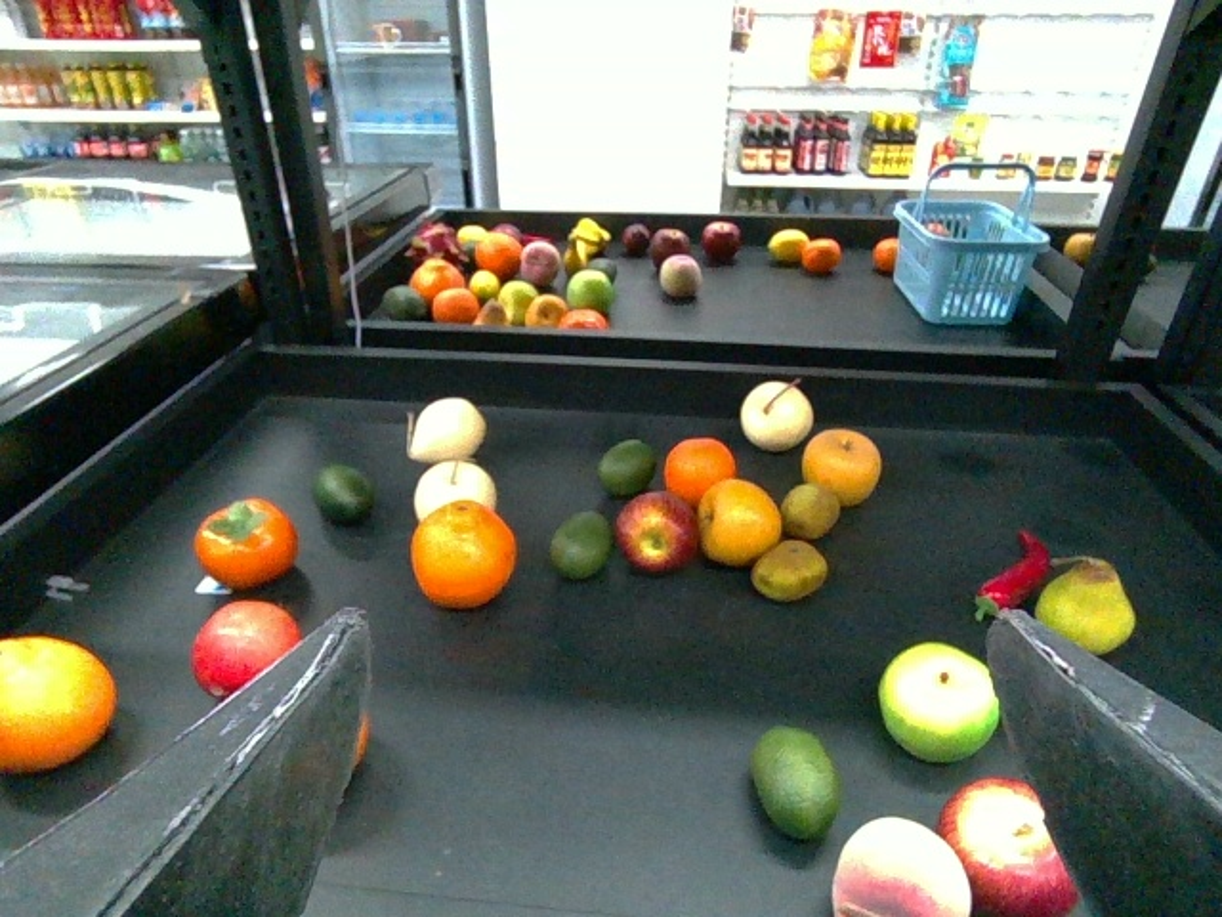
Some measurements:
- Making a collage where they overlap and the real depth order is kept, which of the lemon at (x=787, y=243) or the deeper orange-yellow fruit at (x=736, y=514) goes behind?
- The lemon
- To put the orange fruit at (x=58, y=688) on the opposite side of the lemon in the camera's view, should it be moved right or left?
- Right
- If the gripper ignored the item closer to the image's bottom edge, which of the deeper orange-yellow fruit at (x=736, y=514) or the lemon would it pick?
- The lemon
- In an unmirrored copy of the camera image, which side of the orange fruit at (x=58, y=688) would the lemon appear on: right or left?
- Right
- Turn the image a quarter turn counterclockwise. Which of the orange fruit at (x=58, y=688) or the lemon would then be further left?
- The lemon
